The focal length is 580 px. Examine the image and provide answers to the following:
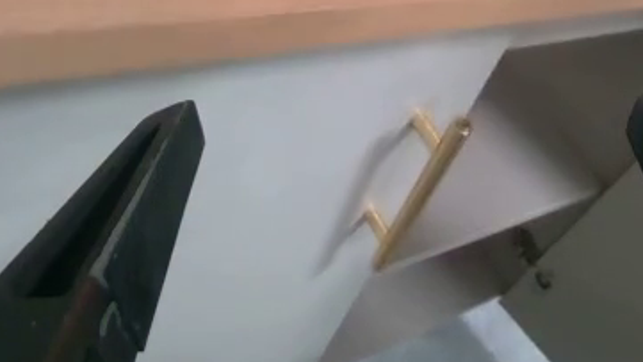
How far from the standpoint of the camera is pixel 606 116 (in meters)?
0.71

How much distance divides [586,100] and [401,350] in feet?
1.59

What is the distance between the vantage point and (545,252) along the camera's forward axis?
0.85m

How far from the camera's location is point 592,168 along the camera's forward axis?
747 millimetres

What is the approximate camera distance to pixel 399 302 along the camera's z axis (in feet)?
3.00

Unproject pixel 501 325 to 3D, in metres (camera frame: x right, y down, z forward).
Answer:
(0.319, 0.255, 1.020)

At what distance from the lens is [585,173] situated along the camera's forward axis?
739 mm

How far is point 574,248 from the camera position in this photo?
2.614ft

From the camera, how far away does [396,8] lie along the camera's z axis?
8.15 inches

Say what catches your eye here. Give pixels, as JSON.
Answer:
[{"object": "brass handle", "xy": [423, 189]}]

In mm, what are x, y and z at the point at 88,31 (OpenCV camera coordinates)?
(-62, -40, 160)

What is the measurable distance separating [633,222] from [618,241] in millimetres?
39

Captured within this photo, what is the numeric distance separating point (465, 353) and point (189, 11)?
2.982 feet

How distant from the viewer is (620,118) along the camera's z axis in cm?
69.2
